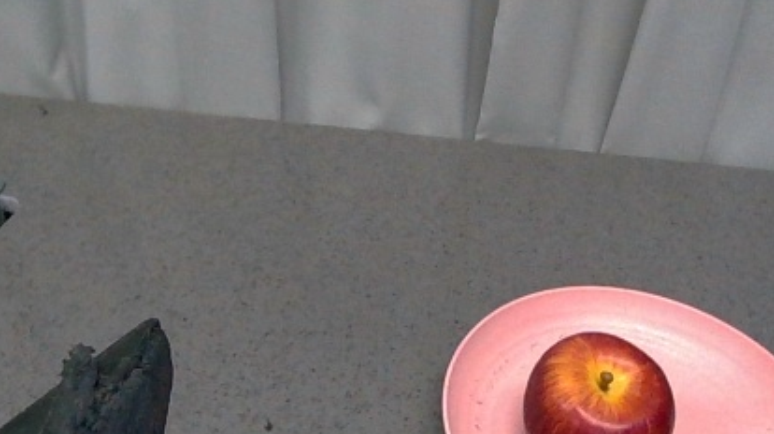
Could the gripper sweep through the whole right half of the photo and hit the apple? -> yes
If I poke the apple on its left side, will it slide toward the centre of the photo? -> no
